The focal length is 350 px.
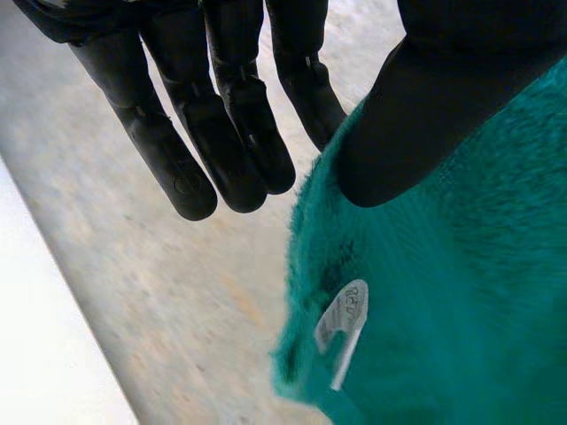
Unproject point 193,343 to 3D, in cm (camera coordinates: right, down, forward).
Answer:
(-13.6, 19.2, 52.0)

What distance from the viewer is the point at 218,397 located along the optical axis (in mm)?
489

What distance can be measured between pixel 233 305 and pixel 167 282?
118 mm

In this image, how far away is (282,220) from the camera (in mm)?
555

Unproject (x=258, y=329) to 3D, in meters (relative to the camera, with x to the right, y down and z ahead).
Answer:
(-0.038, 0.168, 0.508)

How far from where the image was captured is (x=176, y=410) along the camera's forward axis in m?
0.495

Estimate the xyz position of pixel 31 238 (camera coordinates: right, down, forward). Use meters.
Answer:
(-0.439, 0.040, 0.599)

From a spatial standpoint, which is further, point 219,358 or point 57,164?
point 57,164

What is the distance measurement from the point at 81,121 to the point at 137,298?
0.396 m

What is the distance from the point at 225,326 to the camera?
0.519 metres

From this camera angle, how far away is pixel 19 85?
2.526ft

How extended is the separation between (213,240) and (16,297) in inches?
11.43

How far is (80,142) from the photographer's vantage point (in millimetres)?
683

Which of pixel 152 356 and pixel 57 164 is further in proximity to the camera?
pixel 57 164

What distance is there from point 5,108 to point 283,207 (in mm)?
678

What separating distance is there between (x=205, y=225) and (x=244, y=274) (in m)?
0.109

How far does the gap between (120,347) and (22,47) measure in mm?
747

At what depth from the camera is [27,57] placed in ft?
2.603

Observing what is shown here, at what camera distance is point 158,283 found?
1.837 ft

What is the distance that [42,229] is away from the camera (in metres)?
0.637

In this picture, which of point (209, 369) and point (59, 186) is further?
point (59, 186)
